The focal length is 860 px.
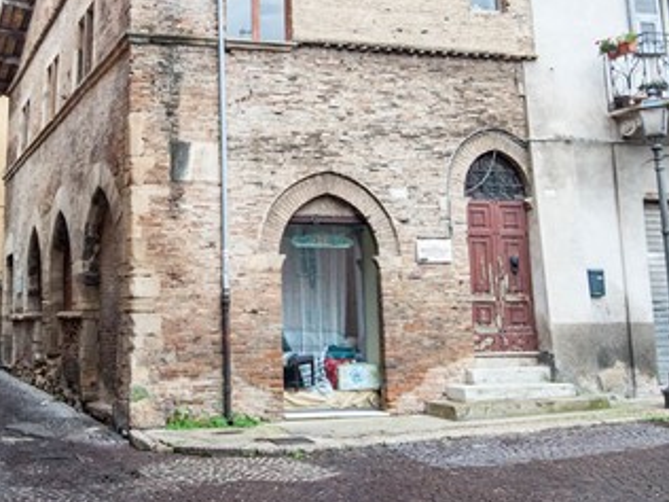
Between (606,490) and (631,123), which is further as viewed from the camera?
(631,123)

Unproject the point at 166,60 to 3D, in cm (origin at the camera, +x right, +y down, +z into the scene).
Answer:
(-225, -255, 1110)

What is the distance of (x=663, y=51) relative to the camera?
13470mm

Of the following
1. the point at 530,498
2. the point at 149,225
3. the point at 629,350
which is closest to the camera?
the point at 530,498

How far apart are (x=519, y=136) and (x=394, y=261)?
9.12 feet

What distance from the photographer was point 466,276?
12492 mm

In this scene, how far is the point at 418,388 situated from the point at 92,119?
20.5ft

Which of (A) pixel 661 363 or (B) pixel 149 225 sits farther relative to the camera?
(A) pixel 661 363

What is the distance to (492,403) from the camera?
38.4 ft

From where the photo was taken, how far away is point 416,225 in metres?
12.3

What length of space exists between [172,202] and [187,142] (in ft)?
2.67

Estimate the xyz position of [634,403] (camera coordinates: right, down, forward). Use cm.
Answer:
(404, 203, 1288)

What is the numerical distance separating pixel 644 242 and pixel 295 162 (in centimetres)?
554

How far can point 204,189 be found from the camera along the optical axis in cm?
1116

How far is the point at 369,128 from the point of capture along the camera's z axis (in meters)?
12.1

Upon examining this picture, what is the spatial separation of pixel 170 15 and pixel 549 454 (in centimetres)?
700

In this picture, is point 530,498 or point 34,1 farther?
point 34,1

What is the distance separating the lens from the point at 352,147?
12.0m

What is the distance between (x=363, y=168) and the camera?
12040 mm

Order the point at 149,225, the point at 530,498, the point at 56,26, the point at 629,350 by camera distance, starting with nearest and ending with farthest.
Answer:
1. the point at 530,498
2. the point at 149,225
3. the point at 629,350
4. the point at 56,26

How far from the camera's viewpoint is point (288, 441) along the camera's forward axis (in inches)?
387

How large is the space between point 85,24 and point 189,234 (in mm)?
5054

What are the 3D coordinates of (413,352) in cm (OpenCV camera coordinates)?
(101, 132, 1211)
